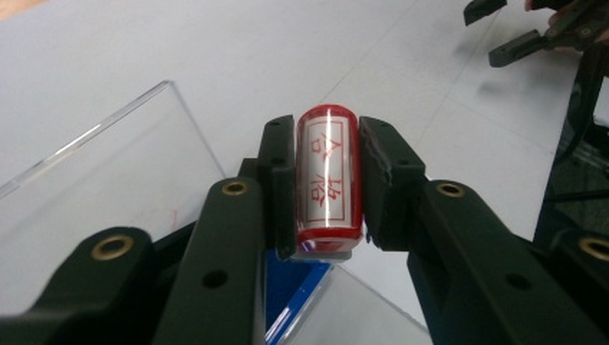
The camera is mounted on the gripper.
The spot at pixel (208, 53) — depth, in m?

Roughly 0.301 metres

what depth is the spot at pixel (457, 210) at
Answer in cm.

Roughly 7.1 centimetres

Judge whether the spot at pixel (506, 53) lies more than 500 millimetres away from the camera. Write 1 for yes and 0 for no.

0

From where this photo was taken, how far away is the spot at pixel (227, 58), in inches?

Roughly 11.8 inches

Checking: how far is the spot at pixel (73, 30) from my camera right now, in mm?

Roughly 299 millimetres

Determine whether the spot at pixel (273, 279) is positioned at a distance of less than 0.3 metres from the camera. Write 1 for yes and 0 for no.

1

